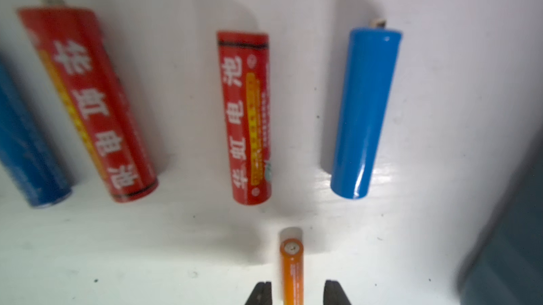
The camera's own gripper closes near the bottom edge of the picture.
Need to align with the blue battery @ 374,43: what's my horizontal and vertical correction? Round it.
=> 2cm to the right, 9cm up
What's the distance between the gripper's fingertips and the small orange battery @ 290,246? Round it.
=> 2cm
